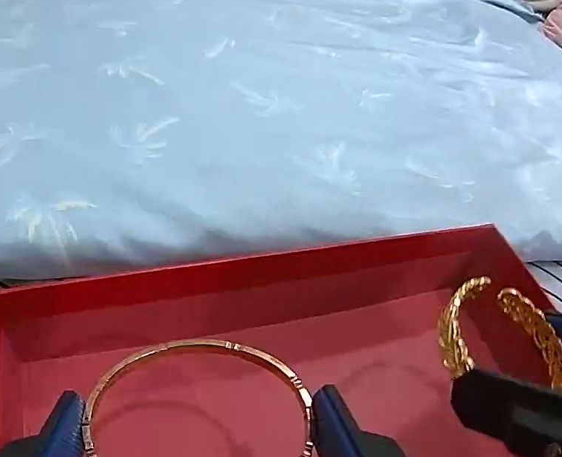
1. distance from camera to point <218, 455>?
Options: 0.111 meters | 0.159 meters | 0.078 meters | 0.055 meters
0.159 meters
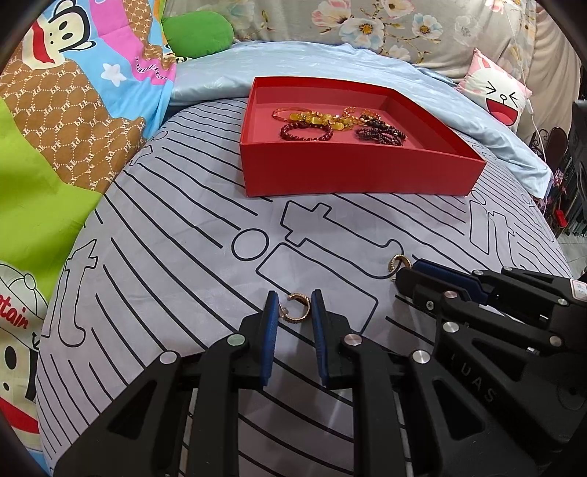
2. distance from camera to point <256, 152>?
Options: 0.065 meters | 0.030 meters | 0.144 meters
0.144 meters
